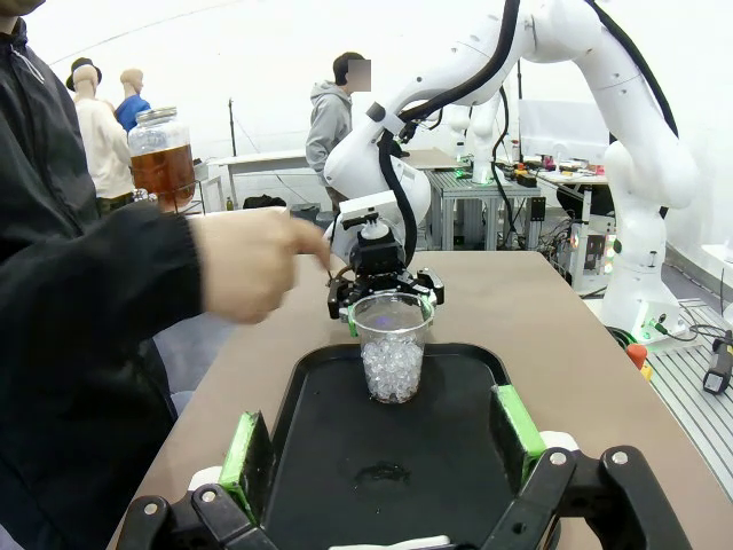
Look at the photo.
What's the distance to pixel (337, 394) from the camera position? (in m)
0.48 m

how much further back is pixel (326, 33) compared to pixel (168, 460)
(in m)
2.98 m

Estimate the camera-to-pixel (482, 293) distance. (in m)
0.72 m

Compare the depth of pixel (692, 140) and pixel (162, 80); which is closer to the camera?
pixel (692, 140)

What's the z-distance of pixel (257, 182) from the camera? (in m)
3.75 m

